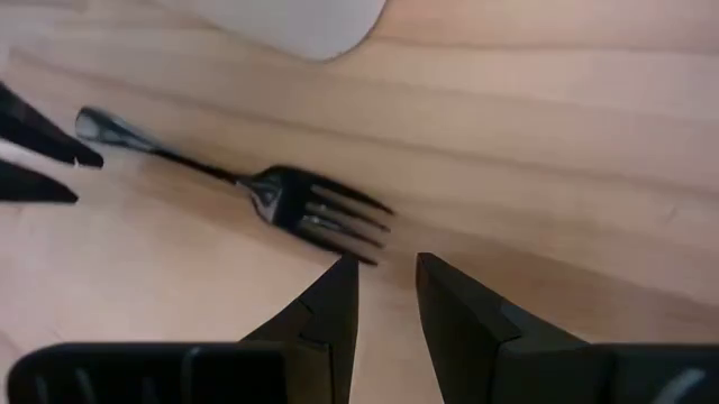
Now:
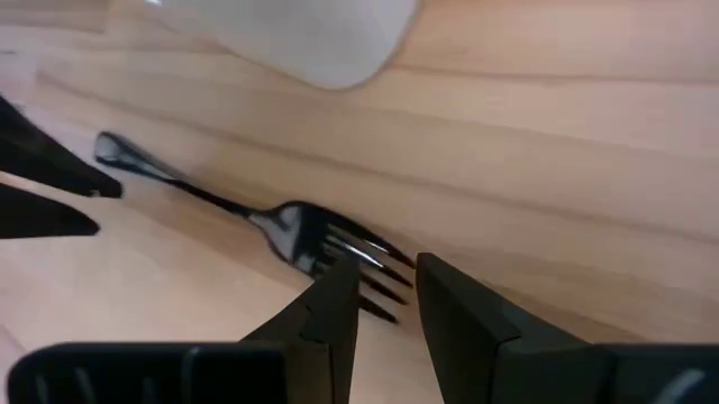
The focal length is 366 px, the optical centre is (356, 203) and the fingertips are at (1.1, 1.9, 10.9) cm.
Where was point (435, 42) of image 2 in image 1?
[414, 16]
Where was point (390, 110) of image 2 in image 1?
[373, 79]
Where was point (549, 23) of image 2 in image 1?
out of view
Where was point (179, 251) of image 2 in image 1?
[162, 220]
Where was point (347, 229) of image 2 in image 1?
[330, 190]
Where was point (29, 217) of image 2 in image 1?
[7, 183]
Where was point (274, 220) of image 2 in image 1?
[259, 185]
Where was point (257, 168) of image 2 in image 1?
[242, 136]
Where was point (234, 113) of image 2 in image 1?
[218, 85]
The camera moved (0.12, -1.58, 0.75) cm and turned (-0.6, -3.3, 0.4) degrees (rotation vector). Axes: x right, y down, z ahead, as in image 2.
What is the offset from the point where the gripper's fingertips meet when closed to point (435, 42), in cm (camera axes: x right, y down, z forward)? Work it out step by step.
Match in image 1: (414, 16)
Lens distortion: small
Corrected for the turn = (414, 16) rotated by (0.6, 3.3, -0.4) degrees = (435, 9)
Disparity in y = 9 − 42 = -33 px
Pixels from centre = 9 − 203 = -194 px
Depth = (focal length × move down − pixels from centre × move ahead) / disparity = (366 × (-1.58) − (-194) × 0.75) / (-33) = (-578.28 − (-145.5)) / (-33) = -432.78 / (-33) = 13.1 cm
Right of the camera = (x − centre x) × depth / focal length = (435 − 356) × 13.1 / 366 = 2.8 cm
Down from the camera = (y − centre y) × depth / focal length = (42 − 203) × 13.1 / 366 = -5.8 cm
From the fingertips = (right, down, depth) − fingertips = (2.8, -5.8, 13.1) − (1.1, 1.9, 10.9) = (1.7, -7.7, 2.2) cm
Is that point where the fingertips would close? no
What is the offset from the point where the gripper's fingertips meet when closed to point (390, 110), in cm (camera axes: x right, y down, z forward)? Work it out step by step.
Match in image 1: (373, 79)
Lens distortion: small
Corrected for the turn = (373, 79) rotated by (0.6, 3.3, -0.4) degrees = (393, 74)
Disparity in y = 74 − 110 = -36 px
Pixels from centre = 74 − 203 = -129 px
Depth = (focal length × move down − pixels from centre × move ahead) / disparity = (366 × (-1.58) − (-129) × 0.75) / (-36) = (-578.28 − (-96.75)) / (-36) = -481.53 / (-36) = 13.4 cm
Right of the camera = (x − centre x) × depth / focal length = (390 − 356) × 13.4 / 366 = 1.2 cm
Down from the camera = (y − centre y) × depth / focal length = (110 − 203) × 13.4 / 366 = -3.4 cm
From the fingertips = (right, down, depth) − fingertips = (1.2, -3.4, 13.4) − (1.1, 1.9, 10.9) = (0.1, -5.3, 2.5) cm
Is that point where the fingertips would close? no
